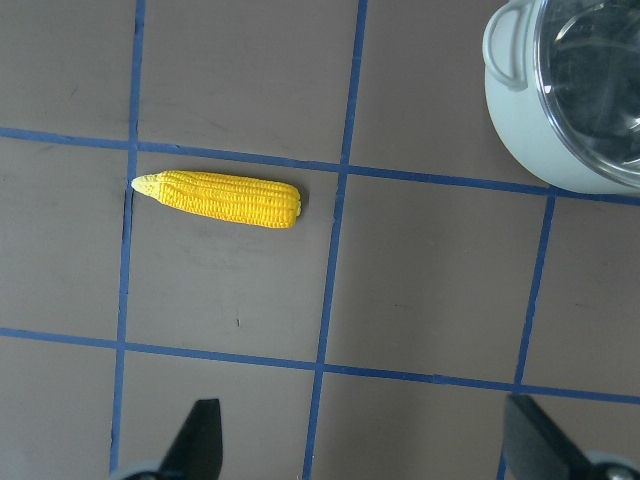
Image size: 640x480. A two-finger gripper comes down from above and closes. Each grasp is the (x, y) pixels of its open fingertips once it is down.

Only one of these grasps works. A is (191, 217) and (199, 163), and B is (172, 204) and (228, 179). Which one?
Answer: A

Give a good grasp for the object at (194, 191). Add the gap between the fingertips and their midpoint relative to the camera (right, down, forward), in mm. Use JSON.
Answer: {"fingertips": [[214, 225], [221, 164]], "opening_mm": 69, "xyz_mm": [-118, -49, 514]}

